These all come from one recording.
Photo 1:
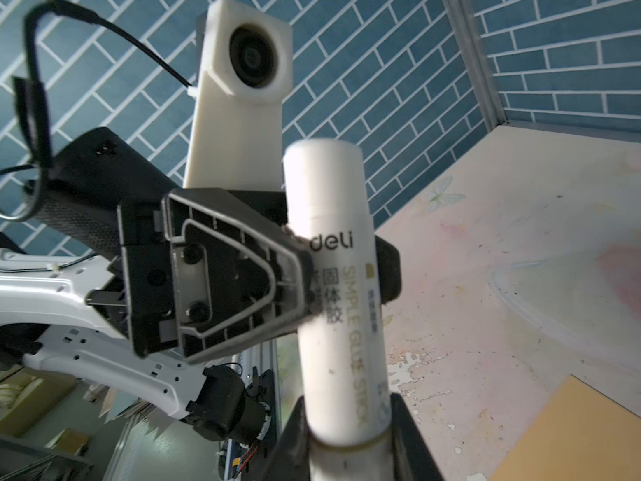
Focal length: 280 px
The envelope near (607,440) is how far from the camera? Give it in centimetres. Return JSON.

{"value_cm": 22.1}

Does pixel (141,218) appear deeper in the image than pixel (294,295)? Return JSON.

{"value": true}

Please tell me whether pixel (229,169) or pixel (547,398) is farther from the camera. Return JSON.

{"value": "pixel (547,398)"}

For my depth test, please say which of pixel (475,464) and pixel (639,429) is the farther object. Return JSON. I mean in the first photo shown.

{"value": "pixel (475,464)"}

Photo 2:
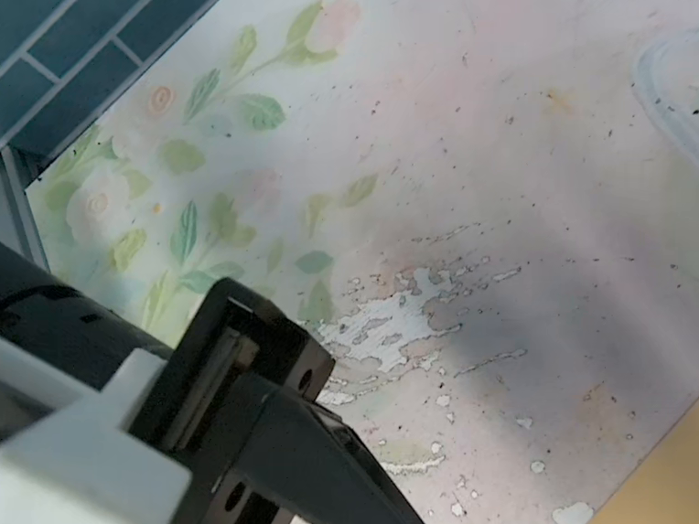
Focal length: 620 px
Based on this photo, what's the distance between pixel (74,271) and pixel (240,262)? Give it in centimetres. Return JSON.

{"value_cm": 16.6}

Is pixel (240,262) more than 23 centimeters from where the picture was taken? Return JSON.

{"value": true}

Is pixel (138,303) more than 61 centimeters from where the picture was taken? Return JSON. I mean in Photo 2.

{"value": false}

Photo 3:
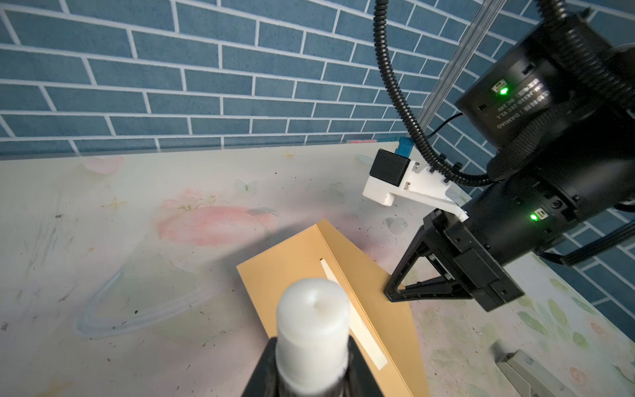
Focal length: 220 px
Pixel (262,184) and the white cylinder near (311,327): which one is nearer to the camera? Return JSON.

{"value": "white cylinder near (311,327)"}

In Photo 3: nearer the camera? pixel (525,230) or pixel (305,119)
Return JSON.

{"value": "pixel (525,230)"}

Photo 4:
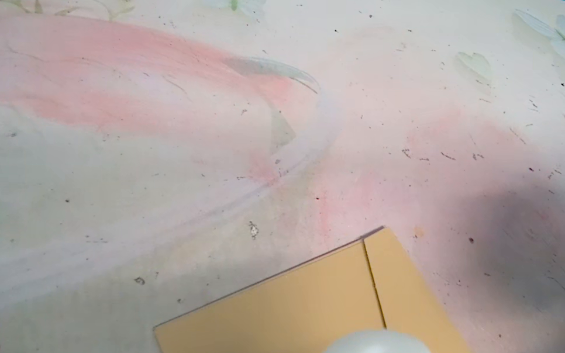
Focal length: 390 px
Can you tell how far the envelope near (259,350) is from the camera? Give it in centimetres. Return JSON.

{"value_cm": 14.7}

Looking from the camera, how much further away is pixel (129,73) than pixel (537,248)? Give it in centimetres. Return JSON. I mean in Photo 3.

{"value_cm": 18.5}

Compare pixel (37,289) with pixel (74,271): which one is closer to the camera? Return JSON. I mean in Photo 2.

{"value": "pixel (37,289)"}

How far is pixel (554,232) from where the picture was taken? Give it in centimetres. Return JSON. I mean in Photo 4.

{"value_cm": 21.7}

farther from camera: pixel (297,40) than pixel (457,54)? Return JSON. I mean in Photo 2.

{"value": true}

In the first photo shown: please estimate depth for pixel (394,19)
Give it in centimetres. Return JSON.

{"value_cm": 57.0}

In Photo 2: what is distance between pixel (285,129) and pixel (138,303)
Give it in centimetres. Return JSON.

{"value_cm": 16.5}

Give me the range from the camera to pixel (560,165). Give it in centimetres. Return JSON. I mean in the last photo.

{"value_cm": 26.3}

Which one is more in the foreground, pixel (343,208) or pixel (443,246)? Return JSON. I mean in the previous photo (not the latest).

{"value": "pixel (443,246)"}

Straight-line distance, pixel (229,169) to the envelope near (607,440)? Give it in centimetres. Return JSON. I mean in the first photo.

{"value_cm": 37.2}

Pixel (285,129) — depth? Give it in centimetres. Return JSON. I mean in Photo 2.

{"value_cm": 48.4}

